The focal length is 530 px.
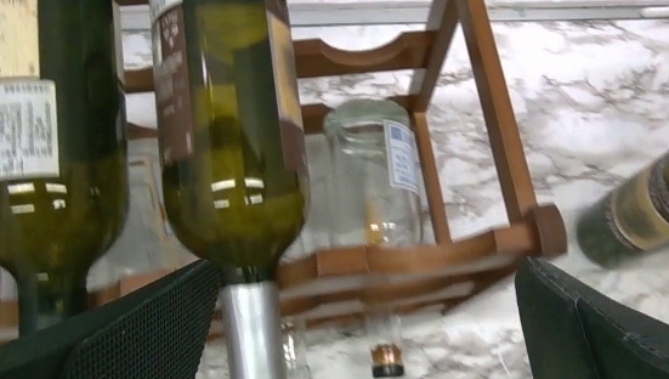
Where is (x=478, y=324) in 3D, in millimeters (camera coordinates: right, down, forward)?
(145, 136, 511)

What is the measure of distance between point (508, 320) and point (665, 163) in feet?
0.705

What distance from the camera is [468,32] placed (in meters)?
0.349

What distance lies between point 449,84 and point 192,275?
523mm

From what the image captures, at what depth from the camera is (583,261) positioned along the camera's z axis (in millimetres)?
533

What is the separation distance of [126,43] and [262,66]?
1.334 ft

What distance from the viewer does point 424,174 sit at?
20.72 inches

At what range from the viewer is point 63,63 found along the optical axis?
269 millimetres

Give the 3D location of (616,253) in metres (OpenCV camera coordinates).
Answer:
(0.276, 0.062, 0.486)

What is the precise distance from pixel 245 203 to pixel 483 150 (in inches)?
15.27

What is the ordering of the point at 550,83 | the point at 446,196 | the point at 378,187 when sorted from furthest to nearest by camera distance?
the point at 550,83 > the point at 446,196 > the point at 378,187

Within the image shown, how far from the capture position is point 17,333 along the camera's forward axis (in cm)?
27.7

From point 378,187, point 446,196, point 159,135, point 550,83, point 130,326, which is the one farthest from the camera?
point 550,83

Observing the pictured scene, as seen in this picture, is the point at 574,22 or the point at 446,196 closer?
the point at 446,196

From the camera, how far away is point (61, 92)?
26.4 cm

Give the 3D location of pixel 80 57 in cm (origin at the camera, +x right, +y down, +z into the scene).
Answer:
(-12.6, -6.6, 27.8)

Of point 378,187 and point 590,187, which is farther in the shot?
point 590,187

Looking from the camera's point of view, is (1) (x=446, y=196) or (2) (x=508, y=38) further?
(2) (x=508, y=38)

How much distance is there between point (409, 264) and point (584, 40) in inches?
19.41

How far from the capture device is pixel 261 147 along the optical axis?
260 millimetres

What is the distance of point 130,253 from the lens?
1.481ft

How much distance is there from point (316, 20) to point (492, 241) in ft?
1.461

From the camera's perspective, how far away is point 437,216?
50.8 centimetres
